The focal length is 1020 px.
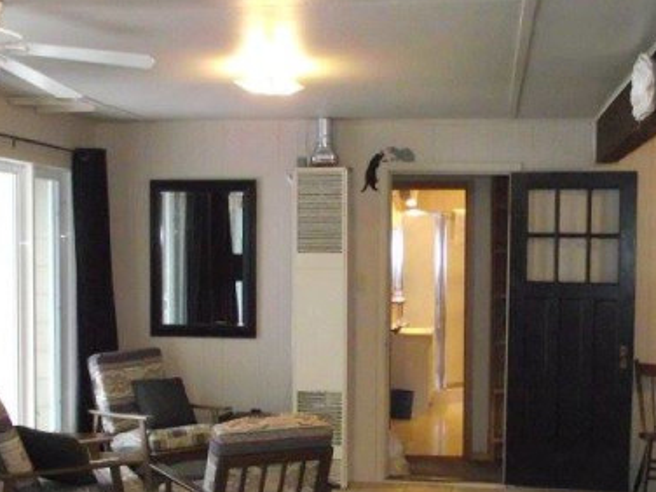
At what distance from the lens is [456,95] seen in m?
5.80

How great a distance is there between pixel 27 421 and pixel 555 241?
3.59m

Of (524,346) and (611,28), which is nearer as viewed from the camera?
(611,28)

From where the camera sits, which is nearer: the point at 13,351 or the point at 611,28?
the point at 611,28

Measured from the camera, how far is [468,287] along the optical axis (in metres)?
8.09

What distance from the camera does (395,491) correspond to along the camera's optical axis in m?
6.76

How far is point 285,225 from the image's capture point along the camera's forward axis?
7.02 metres

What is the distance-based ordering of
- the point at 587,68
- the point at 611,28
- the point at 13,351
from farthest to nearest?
1. the point at 13,351
2. the point at 587,68
3. the point at 611,28

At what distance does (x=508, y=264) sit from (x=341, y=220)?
3.73 ft

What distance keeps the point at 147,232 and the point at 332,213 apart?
4.50ft

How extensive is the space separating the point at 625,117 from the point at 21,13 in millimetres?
3055

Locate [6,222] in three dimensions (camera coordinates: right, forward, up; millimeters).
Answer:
(-1925, 6119, 138)

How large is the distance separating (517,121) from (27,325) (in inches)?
134

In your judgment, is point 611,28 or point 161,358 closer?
point 611,28

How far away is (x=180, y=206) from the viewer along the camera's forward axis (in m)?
7.13

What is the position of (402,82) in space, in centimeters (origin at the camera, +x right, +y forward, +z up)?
(38, 540, 84)

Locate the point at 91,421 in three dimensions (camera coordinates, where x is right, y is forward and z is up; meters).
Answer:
(-1.57, 6.72, -1.17)

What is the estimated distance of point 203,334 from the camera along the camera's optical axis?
7110mm

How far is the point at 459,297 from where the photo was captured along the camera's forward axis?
35.7ft

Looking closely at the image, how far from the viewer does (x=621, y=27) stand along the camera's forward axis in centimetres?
394

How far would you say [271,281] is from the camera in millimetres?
7050

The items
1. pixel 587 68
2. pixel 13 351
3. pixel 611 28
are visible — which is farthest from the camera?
pixel 13 351

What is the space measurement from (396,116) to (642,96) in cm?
279
